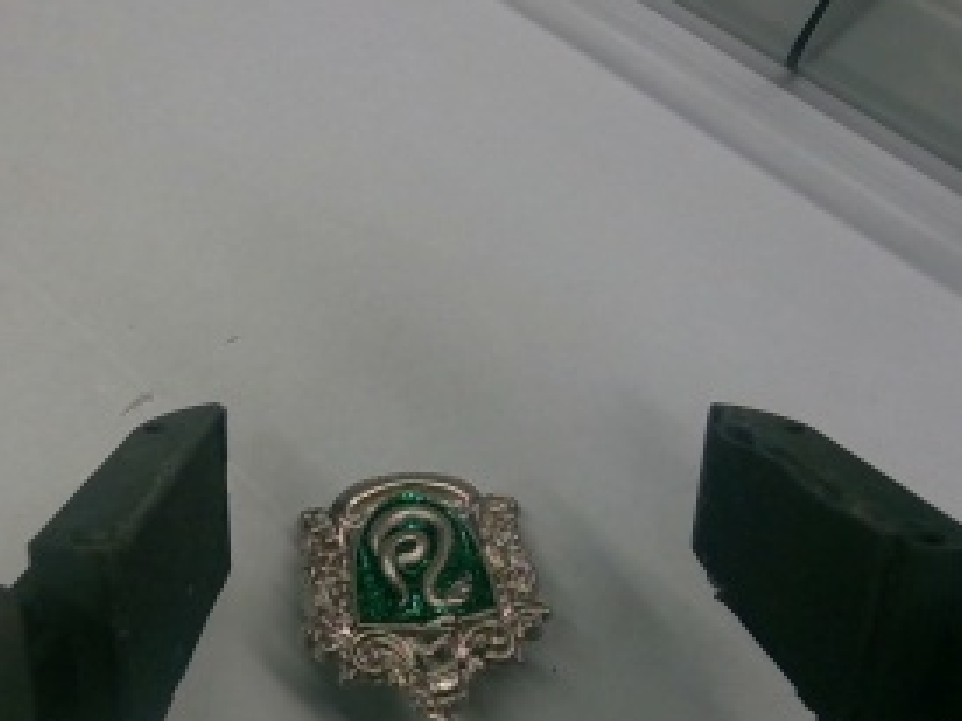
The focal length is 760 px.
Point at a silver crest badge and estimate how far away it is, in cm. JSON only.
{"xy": [418, 589], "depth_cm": 10.7}
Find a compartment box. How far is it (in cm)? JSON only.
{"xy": [946, 78], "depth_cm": 16.2}
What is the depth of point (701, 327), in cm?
13.9
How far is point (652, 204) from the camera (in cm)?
15.1
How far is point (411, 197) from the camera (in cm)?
14.9
